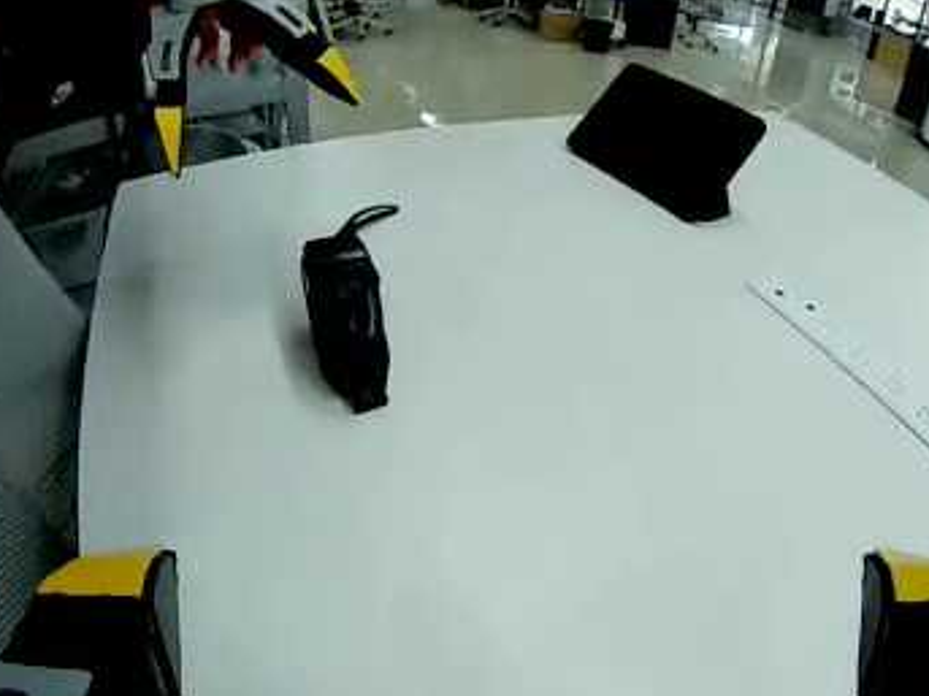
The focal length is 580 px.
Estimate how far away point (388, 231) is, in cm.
54.2
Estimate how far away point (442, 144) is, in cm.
72.1
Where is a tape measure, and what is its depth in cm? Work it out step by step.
Position in the image: (348, 318)
Endpoints: (307, 305), (383, 309)
Size in the image = √((383 - 307)² + (309 - 305)²) = 76 px
True size ≈ 4.9 cm
Depth = focal length · true size / size in the image = 580 · 4.9 / 76 = 37.4 cm
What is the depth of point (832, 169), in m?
0.836
